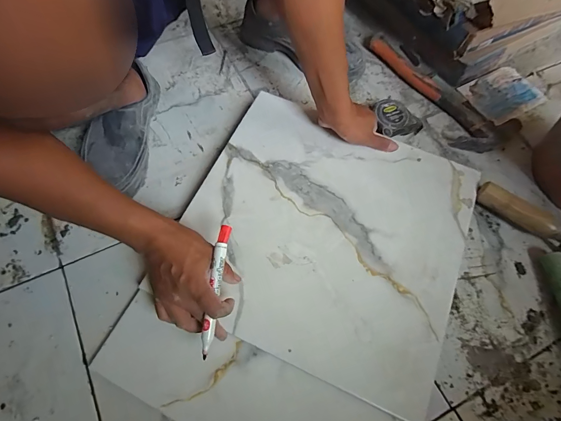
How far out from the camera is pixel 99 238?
486 millimetres

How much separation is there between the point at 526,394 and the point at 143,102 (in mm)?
685

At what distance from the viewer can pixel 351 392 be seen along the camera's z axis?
0.402 meters

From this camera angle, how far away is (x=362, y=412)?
0.394 m

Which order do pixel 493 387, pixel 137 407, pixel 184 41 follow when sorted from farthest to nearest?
pixel 184 41
pixel 493 387
pixel 137 407

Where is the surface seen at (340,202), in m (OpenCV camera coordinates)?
(0.091, -0.012, 0.514)

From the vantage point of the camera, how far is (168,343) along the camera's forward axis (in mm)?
419

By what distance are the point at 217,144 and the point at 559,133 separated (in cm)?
57.6

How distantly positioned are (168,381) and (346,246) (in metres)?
0.302

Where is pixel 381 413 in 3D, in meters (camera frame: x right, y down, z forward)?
(0.122, 0.247, 0.397)

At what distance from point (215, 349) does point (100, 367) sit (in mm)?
152

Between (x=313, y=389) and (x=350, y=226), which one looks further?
(x=350, y=226)

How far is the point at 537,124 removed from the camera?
640 mm

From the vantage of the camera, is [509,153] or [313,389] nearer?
[313,389]

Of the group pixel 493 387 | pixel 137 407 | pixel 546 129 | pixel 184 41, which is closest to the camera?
pixel 137 407

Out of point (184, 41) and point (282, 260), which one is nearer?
point (282, 260)

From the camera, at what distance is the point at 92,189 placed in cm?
35.3

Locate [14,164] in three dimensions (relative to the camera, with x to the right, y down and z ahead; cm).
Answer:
(-27.3, -4.7, 31.8)

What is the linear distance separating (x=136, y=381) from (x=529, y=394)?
509 mm

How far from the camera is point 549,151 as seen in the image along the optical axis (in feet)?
1.985

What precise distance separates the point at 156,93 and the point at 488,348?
680mm

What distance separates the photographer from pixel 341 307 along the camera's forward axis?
1.465 ft

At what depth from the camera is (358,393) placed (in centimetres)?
40.2
